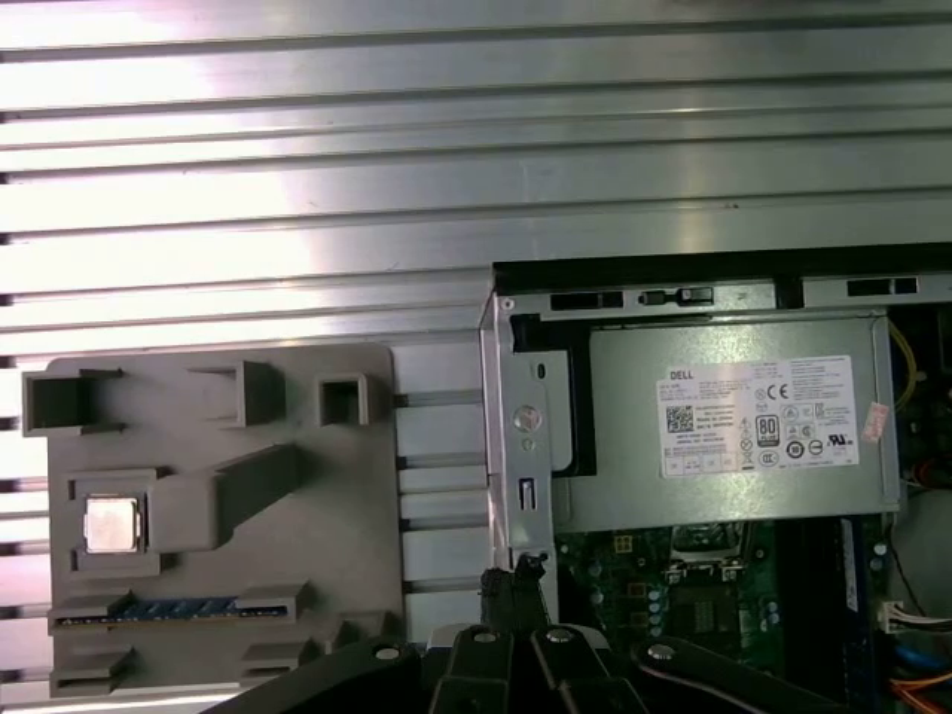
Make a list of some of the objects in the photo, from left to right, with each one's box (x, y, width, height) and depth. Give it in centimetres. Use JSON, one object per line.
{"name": "blue RAM memory stick", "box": [55, 596, 232, 30], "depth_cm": 35.3}
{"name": "silver CPU processor", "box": [83, 495, 58, 60], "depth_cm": 35.6}
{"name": "green motherboard", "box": [556, 522, 228, 153], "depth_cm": 36.2}

